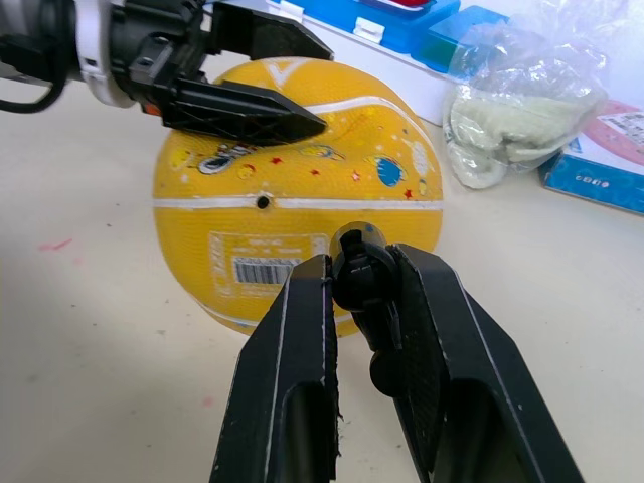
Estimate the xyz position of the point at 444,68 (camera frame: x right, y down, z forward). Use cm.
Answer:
(13.6, -19.2, 44.6)

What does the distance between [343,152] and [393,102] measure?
0.045 meters

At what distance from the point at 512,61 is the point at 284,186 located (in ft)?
1.122

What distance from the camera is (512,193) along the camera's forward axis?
42.6 cm

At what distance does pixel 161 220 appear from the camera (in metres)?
0.193

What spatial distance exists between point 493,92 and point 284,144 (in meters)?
0.300

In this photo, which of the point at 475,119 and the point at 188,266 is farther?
the point at 475,119

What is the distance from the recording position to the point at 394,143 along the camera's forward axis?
7.54 inches

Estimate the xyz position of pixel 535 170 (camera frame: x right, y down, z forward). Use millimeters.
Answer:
(248, -79, 460)

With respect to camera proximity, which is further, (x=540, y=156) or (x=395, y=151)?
(x=540, y=156)

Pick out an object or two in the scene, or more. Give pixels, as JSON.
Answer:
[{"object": "needle", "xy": [361, 265]}]

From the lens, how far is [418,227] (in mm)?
199

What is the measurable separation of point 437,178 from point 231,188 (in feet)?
0.351

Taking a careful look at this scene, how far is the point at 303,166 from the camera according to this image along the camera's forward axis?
0.586 ft

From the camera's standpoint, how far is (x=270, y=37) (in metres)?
0.230

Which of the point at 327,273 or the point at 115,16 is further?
the point at 115,16

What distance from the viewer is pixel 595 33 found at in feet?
1.608

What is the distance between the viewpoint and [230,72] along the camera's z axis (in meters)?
0.208
